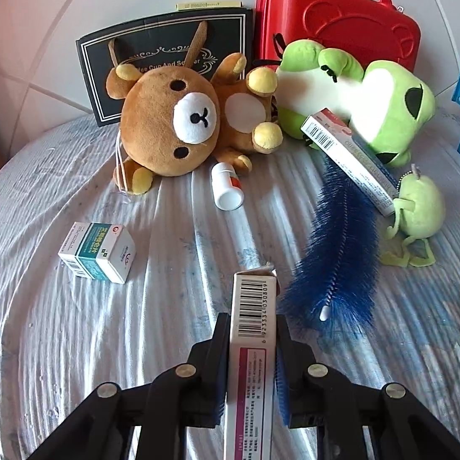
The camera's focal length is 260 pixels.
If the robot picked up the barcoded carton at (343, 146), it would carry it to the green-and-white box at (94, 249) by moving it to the left in the frame.
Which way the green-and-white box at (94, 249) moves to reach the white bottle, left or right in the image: right.
